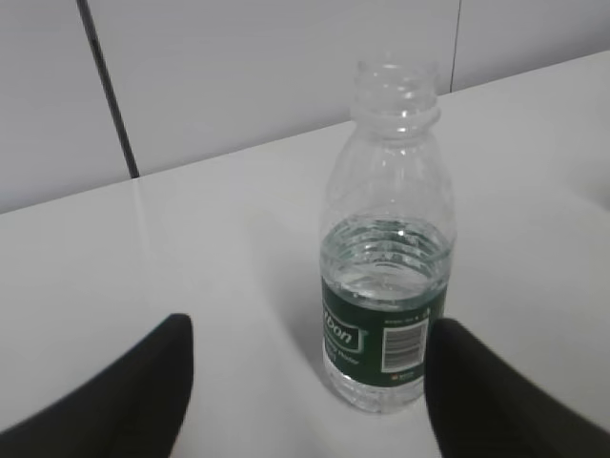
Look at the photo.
Query: How far must the jaws travel forward to reach the level of the dark green label near <377, 347>? A rough figure will do.
Result: Looks like 74 mm.
Query: How far must the jaws travel forward to reach the level of the bottle? A rough figure will do.
Result: Looks like 82 mm.
Query: From the gripper's perspective, how far above or below its aim is the bottle? A rough figure will do.
Result: Looks like 4 mm up.
Query: To get my fingers lined up with the bottle, which way and how far do I move sideways? A rough figure will do.
Result: Probably 31 mm to the right.
Query: Does the ray from the fingers go within 29 mm of the dark green label near <377, 347>?
Result: No
